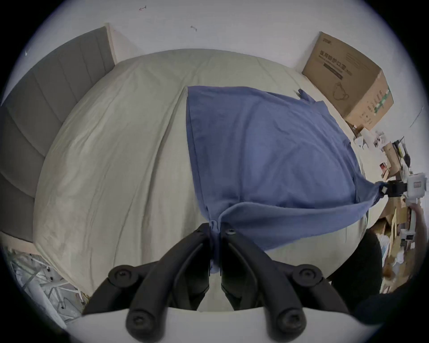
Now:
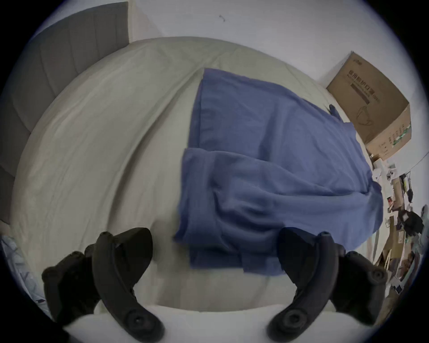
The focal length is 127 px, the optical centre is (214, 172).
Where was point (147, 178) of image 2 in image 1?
[168, 162]
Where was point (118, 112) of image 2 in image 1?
[137, 128]
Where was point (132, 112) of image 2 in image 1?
[147, 127]
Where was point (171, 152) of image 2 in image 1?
[178, 147]
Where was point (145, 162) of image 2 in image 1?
[165, 154]
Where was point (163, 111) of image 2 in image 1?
[168, 124]
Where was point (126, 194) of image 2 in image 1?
[158, 172]
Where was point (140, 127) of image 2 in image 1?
[156, 136]
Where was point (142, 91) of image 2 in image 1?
[149, 112]
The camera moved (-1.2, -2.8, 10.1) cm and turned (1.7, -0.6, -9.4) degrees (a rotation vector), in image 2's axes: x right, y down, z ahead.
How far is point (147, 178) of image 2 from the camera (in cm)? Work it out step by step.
Same point in image 1: (168, 162)
Lens distortion: too large to triangulate
Estimated depth ≈ 10.2 cm
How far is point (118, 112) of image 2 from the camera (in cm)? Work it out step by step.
Same point in image 1: (137, 128)
Lens distortion: too large to triangulate
Estimated depth ≈ 12.7 cm
